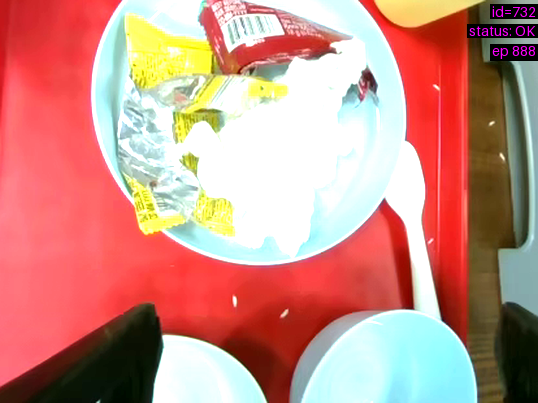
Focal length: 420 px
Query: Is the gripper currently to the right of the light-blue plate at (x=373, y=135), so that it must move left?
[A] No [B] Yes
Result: A
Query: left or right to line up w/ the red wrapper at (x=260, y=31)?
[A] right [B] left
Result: B
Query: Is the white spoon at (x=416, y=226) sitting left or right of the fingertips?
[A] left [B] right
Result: B
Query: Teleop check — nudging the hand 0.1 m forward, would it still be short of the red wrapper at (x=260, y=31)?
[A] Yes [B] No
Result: A
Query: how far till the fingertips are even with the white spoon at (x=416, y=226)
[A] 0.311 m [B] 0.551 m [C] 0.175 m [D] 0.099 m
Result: C
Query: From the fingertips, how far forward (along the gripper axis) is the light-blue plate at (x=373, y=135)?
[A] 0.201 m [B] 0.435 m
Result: A
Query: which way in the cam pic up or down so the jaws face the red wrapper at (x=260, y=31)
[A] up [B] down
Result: A
